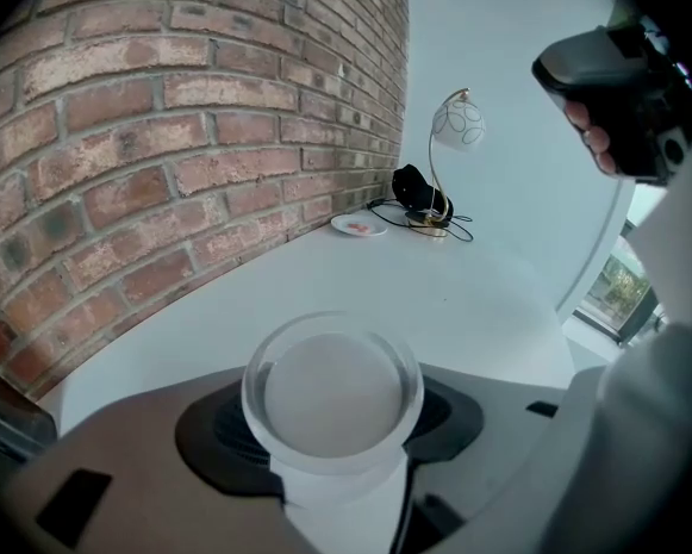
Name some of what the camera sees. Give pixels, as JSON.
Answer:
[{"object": "clear cup", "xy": [334, 394]}]

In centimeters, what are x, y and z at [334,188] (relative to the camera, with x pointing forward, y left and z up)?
(45.6, 3.0, 23.9)

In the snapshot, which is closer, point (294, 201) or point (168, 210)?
point (168, 210)

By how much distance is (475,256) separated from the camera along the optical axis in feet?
1.379

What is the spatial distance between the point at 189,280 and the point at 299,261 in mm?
190

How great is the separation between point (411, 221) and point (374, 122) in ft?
1.170

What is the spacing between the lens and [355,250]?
0.379 m

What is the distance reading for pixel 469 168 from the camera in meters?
0.634

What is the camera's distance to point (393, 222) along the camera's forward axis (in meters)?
0.554

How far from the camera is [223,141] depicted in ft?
0.605

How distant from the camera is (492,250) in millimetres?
470

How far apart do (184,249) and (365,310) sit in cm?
27.6

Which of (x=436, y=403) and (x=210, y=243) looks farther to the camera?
(x=210, y=243)

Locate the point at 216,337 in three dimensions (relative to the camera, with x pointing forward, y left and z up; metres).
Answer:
(0.181, 0.156, -0.075)

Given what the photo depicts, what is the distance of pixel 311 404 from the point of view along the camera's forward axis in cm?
7.5

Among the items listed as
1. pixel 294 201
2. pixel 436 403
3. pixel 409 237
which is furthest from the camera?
pixel 409 237

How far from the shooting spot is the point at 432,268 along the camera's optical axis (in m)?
0.351

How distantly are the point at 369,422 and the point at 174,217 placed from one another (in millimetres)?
299
